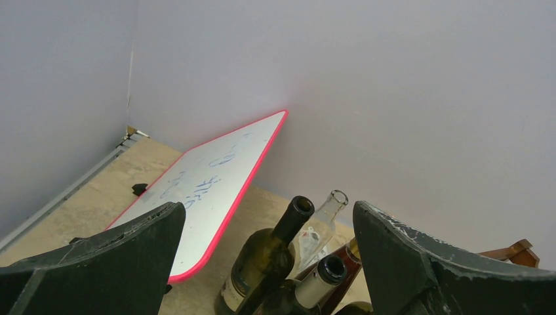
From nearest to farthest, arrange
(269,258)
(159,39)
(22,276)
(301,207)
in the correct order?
(22,276), (301,207), (269,258), (159,39)

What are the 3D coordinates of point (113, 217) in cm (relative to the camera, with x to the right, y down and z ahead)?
(-32.1, 10.9, 53.2)

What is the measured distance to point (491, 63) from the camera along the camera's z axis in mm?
477

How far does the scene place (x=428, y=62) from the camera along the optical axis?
0.49 meters

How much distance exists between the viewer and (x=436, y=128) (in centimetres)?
55.9

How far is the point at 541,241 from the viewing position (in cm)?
66.4

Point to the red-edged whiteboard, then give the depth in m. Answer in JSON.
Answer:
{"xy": [210, 184], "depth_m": 0.425}

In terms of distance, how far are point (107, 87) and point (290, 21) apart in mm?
395

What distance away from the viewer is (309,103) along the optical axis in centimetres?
58.6

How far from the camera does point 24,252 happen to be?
43.6cm

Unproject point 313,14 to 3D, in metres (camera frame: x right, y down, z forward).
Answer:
(0.054, -0.256, 0.492)

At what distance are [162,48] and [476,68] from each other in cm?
60.2

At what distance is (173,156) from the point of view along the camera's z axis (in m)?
0.71

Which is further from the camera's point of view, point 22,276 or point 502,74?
point 502,74

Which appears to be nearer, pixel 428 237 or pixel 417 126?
pixel 428 237

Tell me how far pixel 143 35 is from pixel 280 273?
541mm

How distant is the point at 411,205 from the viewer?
680mm

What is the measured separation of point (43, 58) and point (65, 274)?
478 millimetres
